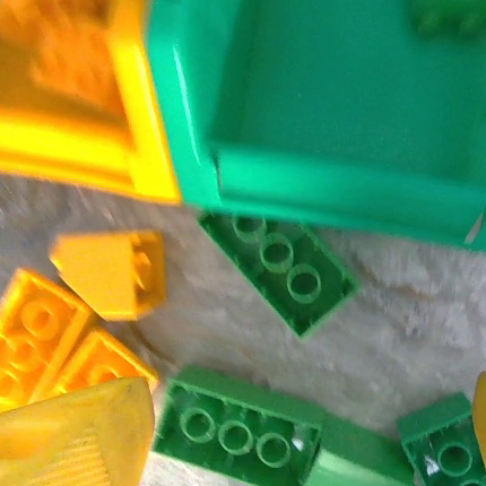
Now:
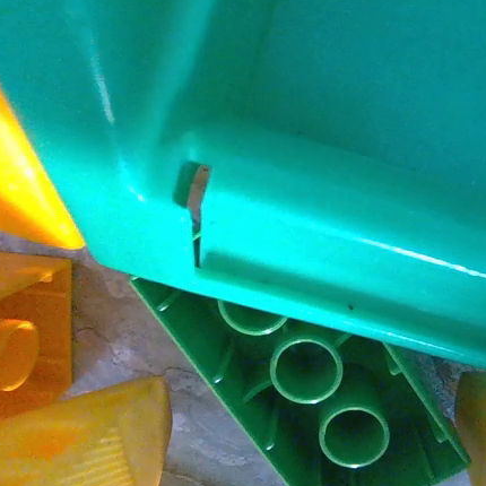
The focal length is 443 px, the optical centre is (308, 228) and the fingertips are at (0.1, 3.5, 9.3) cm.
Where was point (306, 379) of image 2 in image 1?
[278, 260]
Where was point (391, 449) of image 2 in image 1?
[324, 290]
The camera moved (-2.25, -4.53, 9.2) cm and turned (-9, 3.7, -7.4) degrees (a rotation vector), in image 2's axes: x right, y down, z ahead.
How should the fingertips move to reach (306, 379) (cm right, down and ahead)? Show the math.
Match in image 1: (278, 260)
Lens distortion: small
Without the rotation = (278, 260) rotated by (9, -3.7, 7.4) degrees = (250, 184)
Shift in y = 184 - 379 = -195 px
Pixels from centre = 184 - 228 = -44 px
Depth = (focal length * move down - pixels from centre * move ahead) / shift = (443 * (-4.53) - (-44) * 9.2) / (-195) = (-2006.79 - (-404.8)) / (-195) = -1601.99 / (-195) = 8.2 cm
Right of the camera = (x - centre x) * depth / focal length = (306 - 308) * 8.2 / 443 = 0.0 cm
Down from the camera = (y - centre y) * depth / focal length = (379 - 228) * 8.2 / 443 = 2.8 cm
From the fingertips = (right, down, depth) - fingertips = (0.0, 2.8, 8.2) - (0.1, 3.5, 9.3) = (-0.1, -0.7, -1.1) cm
Between the fingers? maybe
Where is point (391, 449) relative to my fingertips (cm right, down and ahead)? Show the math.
Match in image 1: (324, 290)
Lens distortion: small
Without the rotation = (324, 290) rotated by (9, -3.7, 7.4) degrees = (292, 220)
Shift in y = 220 - 449 = -229 px
Pixels from centre = 220 - 228 = -8 px
Depth = (focal length * move down - pixels from centre * move ahead) / shift = (443 * (-4.53) - (-8) * 9.2) / (-229) = (-2006.79 - (-73.6)) / (-229) = -1933.19 / (-229) = 8.4 cm
Right of the camera = (x - centre x) * depth / focal length = (391 - 308) * 8.4 / 443 = 1.6 cm
Down from the camera = (y - centre y) * depth / focal length = (449 - 228) * 8.4 / 443 = 4.2 cm
From the fingertips = (right, down, depth) - fingertips = (1.6, 4.2, 8.4) - (0.1, 3.5, 9.3) = (1.5, 0.7, -0.9) cm
Between the fingers? yes
